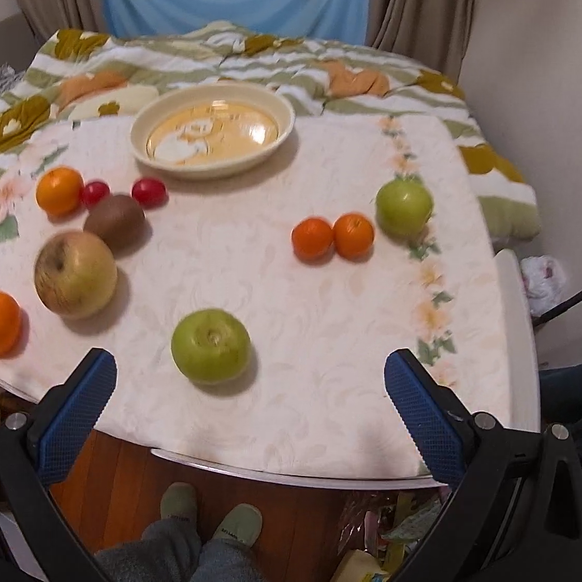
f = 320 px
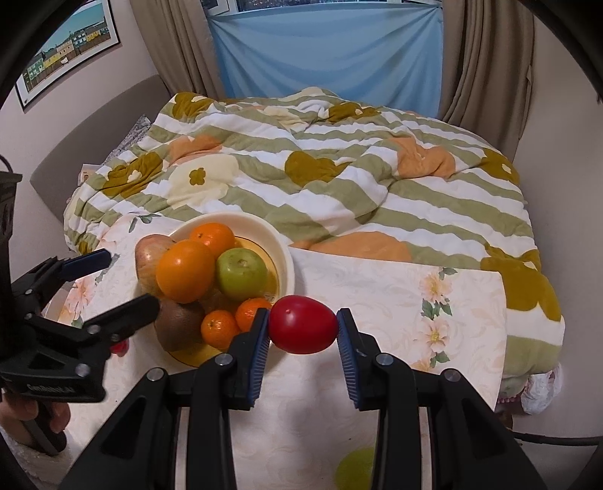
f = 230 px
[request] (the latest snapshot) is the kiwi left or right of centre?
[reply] left
